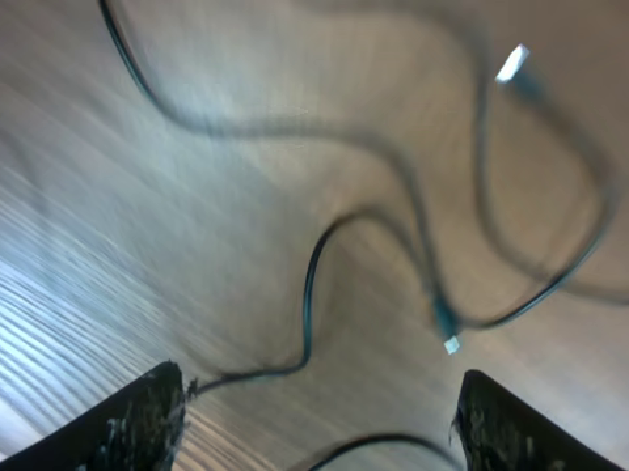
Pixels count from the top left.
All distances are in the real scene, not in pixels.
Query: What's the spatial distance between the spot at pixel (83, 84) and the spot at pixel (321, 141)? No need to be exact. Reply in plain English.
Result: The distance separating the spot at pixel (83, 84) and the spot at pixel (321, 141) is roughly 5 inches.
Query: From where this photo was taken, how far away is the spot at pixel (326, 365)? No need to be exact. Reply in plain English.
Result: Along the camera's viewing axis, the spot at pixel (326, 365) is 9 inches out.
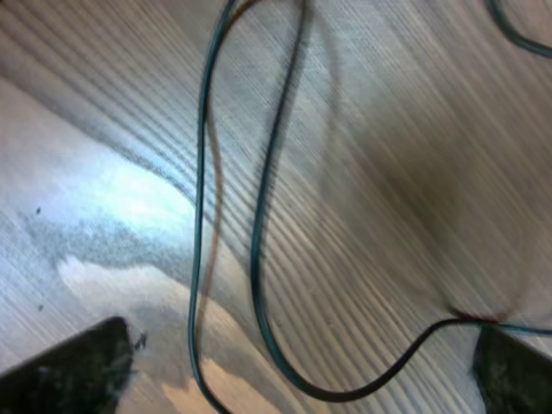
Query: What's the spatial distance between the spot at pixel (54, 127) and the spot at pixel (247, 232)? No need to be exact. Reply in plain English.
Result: The distance separating the spot at pixel (54, 127) and the spot at pixel (247, 232) is roughly 5 inches.
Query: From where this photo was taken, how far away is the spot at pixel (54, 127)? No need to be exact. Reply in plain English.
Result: Along the camera's viewing axis, the spot at pixel (54, 127) is 8 inches out.
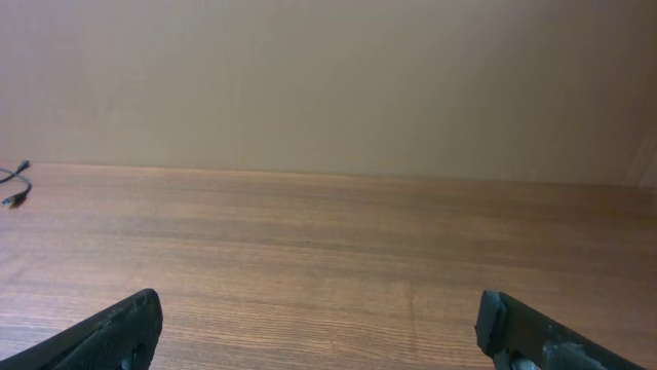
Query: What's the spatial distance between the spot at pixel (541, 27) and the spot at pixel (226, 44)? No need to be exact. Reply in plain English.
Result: The distance separating the spot at pixel (541, 27) and the spot at pixel (226, 44) is roughly 19 inches.
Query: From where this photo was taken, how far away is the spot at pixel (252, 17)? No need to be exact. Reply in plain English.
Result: Along the camera's viewing axis, the spot at pixel (252, 17) is 21 inches out.
